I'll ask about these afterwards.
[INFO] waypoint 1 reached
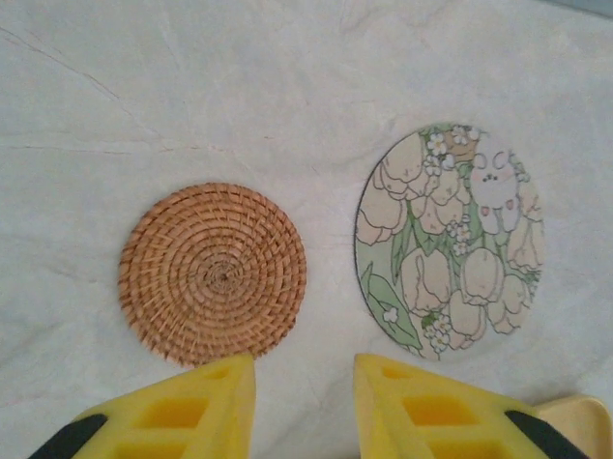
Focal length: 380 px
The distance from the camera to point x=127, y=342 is 0.20 m.
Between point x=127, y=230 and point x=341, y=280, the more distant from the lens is point x=341, y=280.
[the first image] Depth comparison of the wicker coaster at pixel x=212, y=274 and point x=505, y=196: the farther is point x=505, y=196.
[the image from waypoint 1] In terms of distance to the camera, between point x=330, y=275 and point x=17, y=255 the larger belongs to point x=330, y=275.
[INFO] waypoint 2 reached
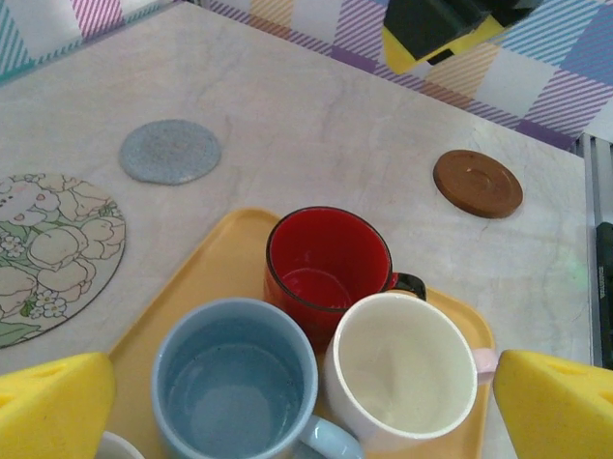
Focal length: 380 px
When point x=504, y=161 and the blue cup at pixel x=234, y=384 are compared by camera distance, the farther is point x=504, y=161.
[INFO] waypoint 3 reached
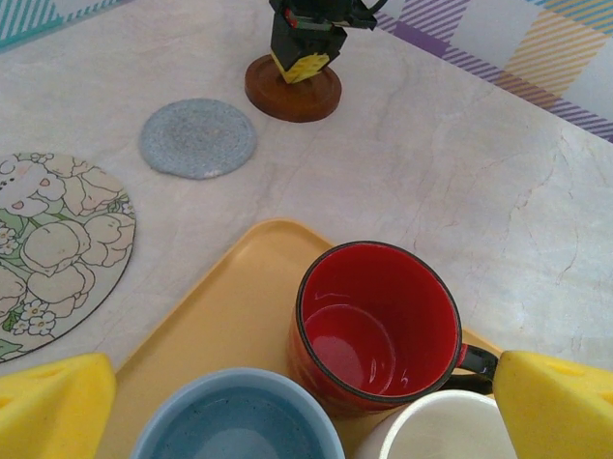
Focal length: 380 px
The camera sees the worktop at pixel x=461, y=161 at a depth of 0.41 m.
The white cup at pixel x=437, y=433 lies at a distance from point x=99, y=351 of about 0.21 m.
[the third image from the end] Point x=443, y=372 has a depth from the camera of 0.28 m.
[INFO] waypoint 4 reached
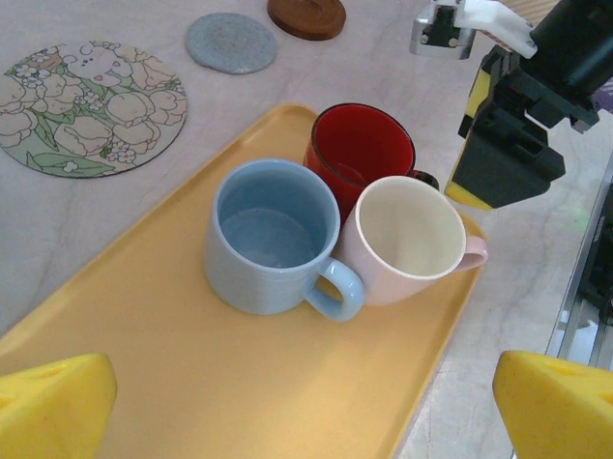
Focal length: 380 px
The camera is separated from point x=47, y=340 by 0.27 m.
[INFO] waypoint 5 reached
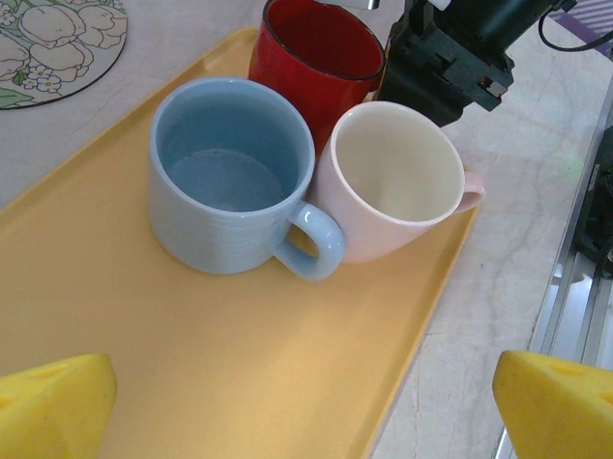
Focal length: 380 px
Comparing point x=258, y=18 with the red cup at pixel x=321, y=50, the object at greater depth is point x=258, y=18.
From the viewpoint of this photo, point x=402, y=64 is 0.23 m away.
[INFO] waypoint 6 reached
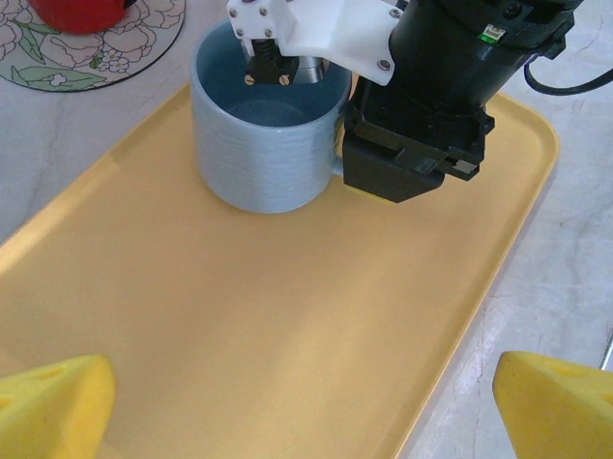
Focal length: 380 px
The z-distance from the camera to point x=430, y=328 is 0.25 m.
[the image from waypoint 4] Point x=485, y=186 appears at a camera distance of 0.25 m.
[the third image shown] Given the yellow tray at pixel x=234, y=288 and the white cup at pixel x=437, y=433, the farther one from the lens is the yellow tray.
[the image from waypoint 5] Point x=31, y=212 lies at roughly 0.24 m from the camera.
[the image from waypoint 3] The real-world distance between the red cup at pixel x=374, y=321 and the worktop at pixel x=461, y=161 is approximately 0.23 m.
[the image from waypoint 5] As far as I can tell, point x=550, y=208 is 0.38 m from the camera.
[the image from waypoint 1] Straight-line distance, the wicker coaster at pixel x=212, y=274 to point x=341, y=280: 0.09 m.
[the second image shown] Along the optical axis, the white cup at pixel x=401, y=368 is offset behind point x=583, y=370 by 0.19 m.
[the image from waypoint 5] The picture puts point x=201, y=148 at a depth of 0.28 m.
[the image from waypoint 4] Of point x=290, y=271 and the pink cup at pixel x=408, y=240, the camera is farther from the pink cup at pixel x=408, y=240.
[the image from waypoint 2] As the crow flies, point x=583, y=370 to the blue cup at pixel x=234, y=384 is 0.24 m.
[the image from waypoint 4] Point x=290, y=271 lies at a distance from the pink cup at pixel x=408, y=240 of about 0.12 m.
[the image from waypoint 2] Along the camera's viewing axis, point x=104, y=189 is 0.38 m out.
